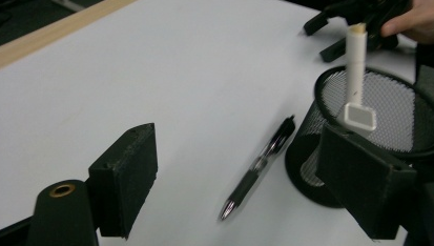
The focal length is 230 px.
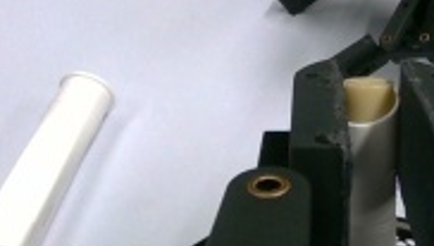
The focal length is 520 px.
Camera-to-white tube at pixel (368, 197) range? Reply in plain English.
9.9cm or so.
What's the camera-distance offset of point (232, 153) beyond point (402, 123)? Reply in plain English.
Something like 17.7cm.
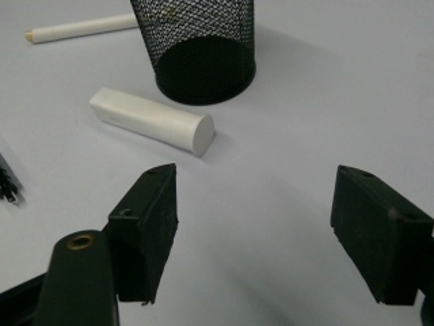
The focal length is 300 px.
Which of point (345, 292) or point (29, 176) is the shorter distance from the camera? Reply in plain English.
Point (345, 292), it seems.
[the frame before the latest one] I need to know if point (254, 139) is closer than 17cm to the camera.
no
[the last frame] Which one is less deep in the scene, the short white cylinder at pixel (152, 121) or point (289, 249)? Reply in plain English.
I'd say point (289, 249).
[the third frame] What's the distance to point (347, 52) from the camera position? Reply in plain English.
24.3cm, roughly.
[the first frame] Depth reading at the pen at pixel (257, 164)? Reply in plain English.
22.9cm or so.
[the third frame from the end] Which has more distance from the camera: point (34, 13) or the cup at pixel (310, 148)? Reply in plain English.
point (34, 13)
